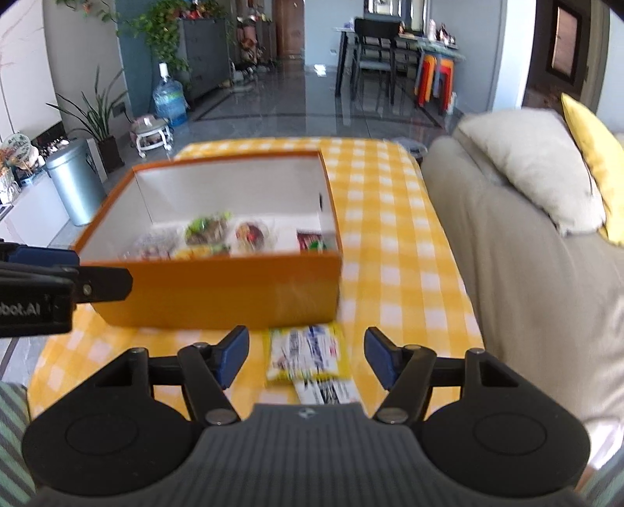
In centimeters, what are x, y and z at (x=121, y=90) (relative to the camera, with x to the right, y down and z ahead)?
(-147.8, -137.0, 165.9)

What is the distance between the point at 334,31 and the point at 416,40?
2022 mm

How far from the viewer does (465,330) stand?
30.7 cm

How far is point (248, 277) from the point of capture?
0.251 meters

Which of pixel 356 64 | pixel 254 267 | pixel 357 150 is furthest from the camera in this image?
pixel 356 64

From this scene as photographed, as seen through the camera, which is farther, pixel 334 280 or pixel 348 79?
pixel 348 79

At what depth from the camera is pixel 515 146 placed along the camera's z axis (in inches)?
20.11

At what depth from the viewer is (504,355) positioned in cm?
37.6

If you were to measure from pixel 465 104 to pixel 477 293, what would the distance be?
2.456 metres

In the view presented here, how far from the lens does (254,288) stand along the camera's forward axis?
0.858 feet

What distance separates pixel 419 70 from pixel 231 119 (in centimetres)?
177.4

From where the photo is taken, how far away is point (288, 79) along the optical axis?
10.963 feet

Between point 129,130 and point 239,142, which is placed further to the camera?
point 129,130

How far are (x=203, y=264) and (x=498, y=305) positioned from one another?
18.50 inches

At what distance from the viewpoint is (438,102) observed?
2454 mm

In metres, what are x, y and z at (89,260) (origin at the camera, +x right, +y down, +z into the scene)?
(-0.262, -0.003, 0.280)

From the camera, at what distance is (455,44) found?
204.7 centimetres

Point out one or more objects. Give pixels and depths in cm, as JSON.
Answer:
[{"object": "yellow checked tablecloth", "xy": [390, 242], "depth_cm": 41.6}, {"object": "orange box", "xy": [218, 289], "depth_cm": 26.0}]
